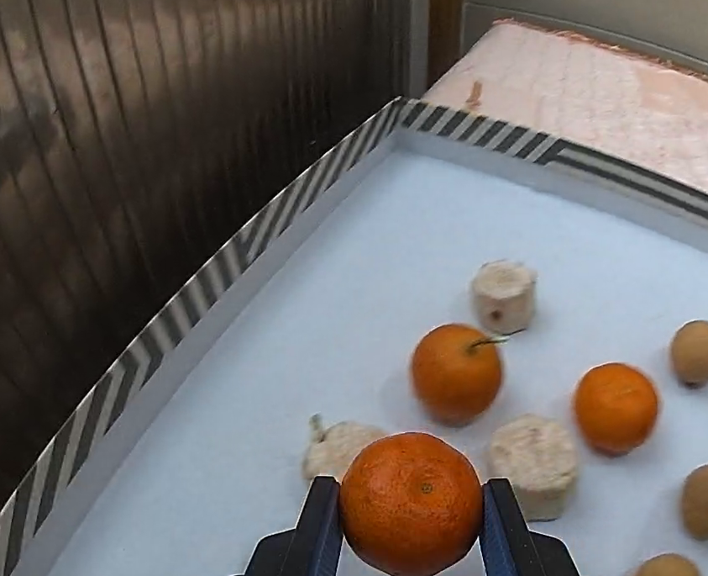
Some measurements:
what depth is the surface at [665, 222] at
Report lengths in meters. Return JSON. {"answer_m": 0.247}
Tell me if the surface at [224, 383] is beyond 0.1 m from the camera. Return JSON. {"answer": true}
Between the surface at [230, 490] and the surface at [233, 231], which is further from where the shot was taken? Return JSON. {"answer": "surface at [233, 231]"}
